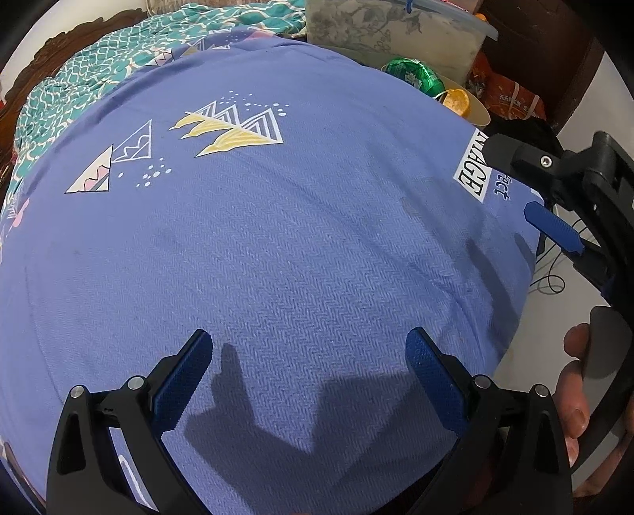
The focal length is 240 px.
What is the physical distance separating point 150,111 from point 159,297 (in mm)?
292

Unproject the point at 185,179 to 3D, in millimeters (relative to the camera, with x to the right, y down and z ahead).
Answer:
(-104, -73, 174)

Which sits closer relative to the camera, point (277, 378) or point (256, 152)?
point (277, 378)

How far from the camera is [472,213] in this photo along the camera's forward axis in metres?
0.17

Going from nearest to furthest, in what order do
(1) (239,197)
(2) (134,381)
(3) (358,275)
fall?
(2) (134,381)
(3) (358,275)
(1) (239,197)

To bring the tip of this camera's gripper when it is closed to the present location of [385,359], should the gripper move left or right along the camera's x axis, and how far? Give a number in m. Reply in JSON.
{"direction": "right", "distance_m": 0.042}

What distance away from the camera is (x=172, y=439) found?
100mm

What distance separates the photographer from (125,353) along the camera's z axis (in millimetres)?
118

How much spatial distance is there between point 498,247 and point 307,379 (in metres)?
0.18

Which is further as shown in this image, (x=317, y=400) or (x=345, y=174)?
(x=345, y=174)

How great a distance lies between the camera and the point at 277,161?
181 mm

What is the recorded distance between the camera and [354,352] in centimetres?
12.7

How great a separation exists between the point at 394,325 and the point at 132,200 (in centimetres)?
22.8

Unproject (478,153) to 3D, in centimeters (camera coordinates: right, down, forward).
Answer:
(19.0, -12.9, 20.6)

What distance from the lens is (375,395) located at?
0.383 ft

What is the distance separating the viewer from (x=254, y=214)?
160 mm

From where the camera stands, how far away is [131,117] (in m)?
0.24

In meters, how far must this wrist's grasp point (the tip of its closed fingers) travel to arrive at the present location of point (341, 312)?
0.02

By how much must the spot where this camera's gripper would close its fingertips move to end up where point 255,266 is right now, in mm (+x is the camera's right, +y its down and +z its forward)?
(-33, -35, 14)

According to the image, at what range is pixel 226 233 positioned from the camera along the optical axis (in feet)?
0.50

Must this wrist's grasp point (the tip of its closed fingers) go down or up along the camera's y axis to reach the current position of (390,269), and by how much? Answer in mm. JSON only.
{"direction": "up", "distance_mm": 33}

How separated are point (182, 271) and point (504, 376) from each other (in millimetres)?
232

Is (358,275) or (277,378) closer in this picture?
(277,378)

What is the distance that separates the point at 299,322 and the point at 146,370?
0.335ft

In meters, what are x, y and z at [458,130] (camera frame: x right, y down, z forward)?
(0.178, -0.165, 0.220)

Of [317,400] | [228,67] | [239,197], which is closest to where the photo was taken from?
[317,400]

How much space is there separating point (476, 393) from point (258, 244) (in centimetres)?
13.9
